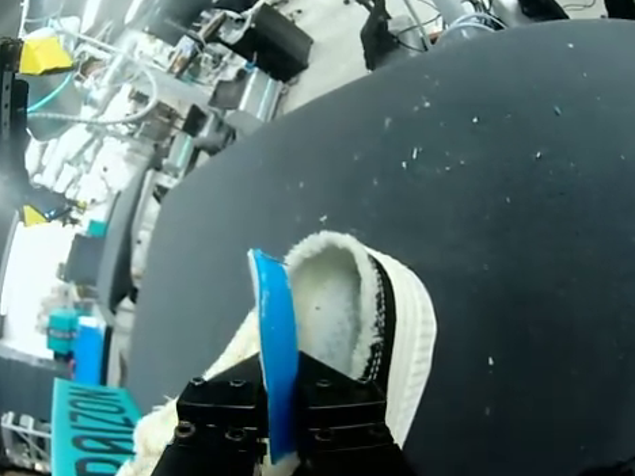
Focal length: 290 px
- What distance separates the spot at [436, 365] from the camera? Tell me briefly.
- Measured from the camera, the spot at [436, 365] is 4.7 inches away.
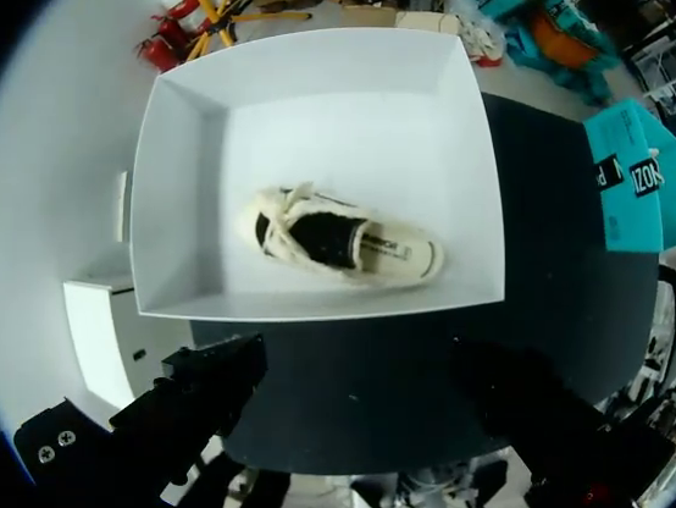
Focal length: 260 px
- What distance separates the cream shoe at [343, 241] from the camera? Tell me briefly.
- Measured from the camera, the cream shoe at [343, 241] is 10.6 inches away.
